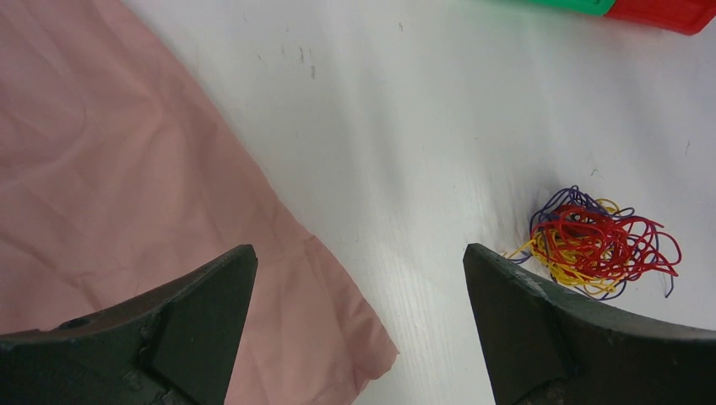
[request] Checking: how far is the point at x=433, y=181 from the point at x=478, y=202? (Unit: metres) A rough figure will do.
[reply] approx. 0.05 meters
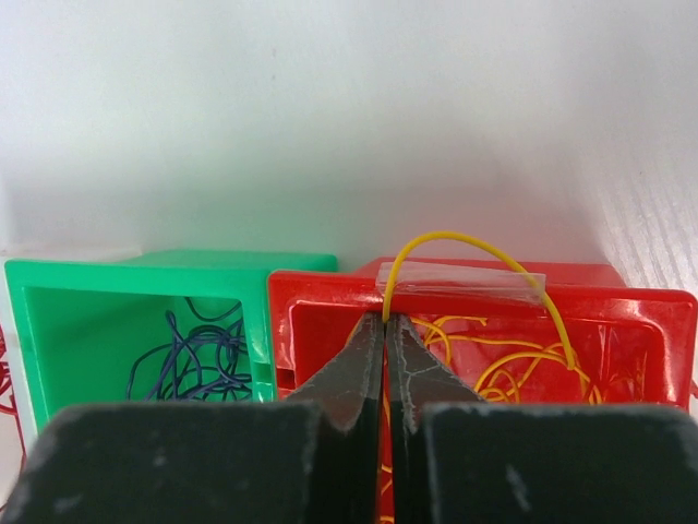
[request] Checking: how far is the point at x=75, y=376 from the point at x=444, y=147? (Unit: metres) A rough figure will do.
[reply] approx. 0.19 meters
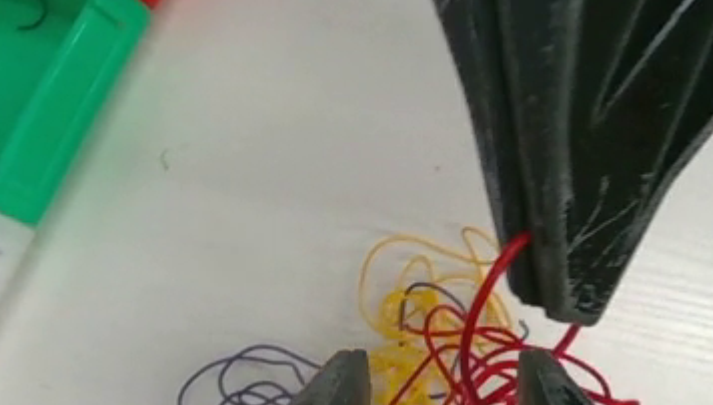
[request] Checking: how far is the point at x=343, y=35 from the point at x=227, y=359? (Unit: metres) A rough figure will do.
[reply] approx. 0.18 meters
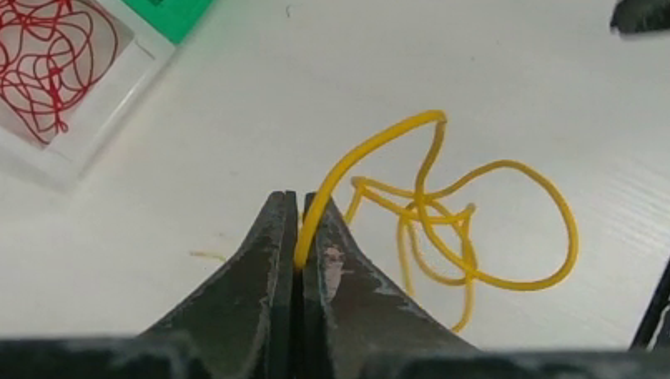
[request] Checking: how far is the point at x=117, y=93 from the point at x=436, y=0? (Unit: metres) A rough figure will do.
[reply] approx. 0.23 meters
